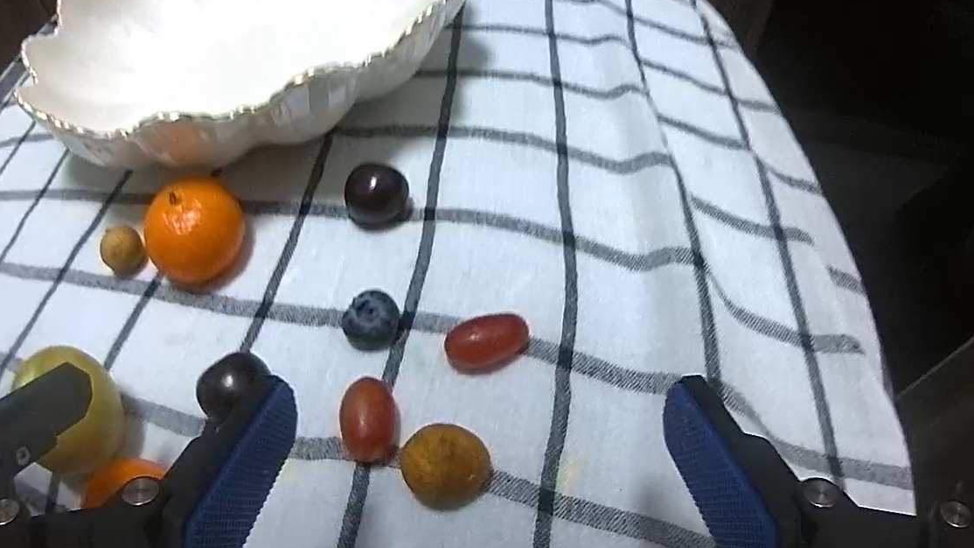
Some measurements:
Q: Would turning the camera right swing it toward or away from the black dishwasher?
A: toward
Q: For a person standing where the camera is and facing the same way, which hand, right or left, is nearer to the black dishwasher?
A: right
Q: If both were identical tools, which would look smaller to this wrist camera, the black dishwasher or the blueberry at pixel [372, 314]?
A: the black dishwasher
